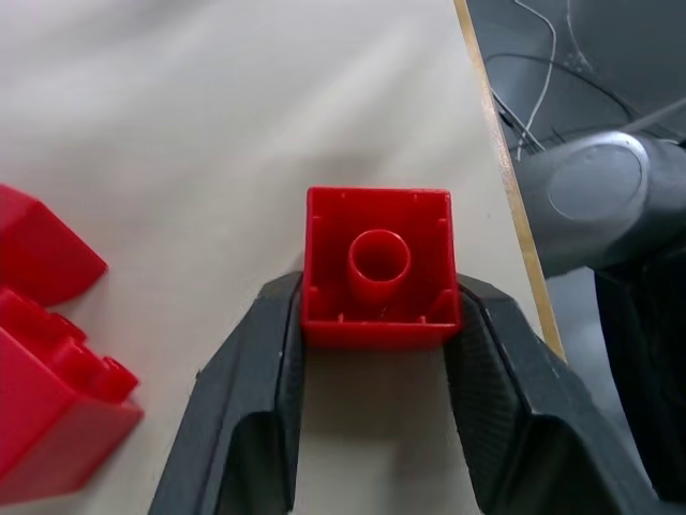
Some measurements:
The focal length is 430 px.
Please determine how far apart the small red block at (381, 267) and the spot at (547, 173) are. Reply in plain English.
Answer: I'd say 22.8 centimetres.
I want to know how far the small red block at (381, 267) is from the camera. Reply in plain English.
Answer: Looks like 9.0 centimetres.
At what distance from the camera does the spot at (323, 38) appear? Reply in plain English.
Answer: Depth: 14.5 centimetres.
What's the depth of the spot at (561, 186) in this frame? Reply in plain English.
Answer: Close to 26.7 centimetres.
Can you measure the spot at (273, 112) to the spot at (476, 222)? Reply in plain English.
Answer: That's roughly 7.0 centimetres.
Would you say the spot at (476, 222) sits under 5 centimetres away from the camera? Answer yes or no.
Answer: No.
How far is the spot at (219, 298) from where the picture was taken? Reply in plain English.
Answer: Its depth is about 10.3 centimetres.
